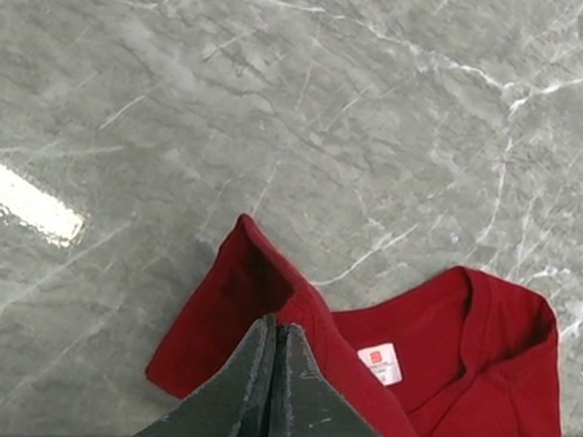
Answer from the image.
Q1. Tell me by how much the spot at pixel (499,227) is farther from the camera than the spot at pixel (19,176).
A1. The spot at pixel (499,227) is farther by 5.7 inches.

Q2. 8 inches — is the spot at pixel (148,30) closer than that to the camera? Return a boolean.
A2. false

Q3. Work out how far the spot at pixel (499,227) is from the spot at pixel (330,103).
A3. Best guess: 6.4 inches.

Q4. The spot at pixel (285,144) to the spot at pixel (19,176), how far?
A4. Around 5.9 inches, point to point.

Q5. Farther one, the spot at pixel (382,8) or the spot at pixel (541,70)?
A5. Looks like the spot at pixel (541,70).

Q6. How far does the spot at pixel (285,144) lie from the point of view of this shot?
A6. About 14.9 inches.

Q7. How far from the camera would you say the spot at pixel (330,103) is?
A7. Somewhere near 15.5 inches.

Q8. How far do you reckon the spot at pixel (541,70) is from the spot at pixel (382,8)?
A8. Approximately 5.9 inches.

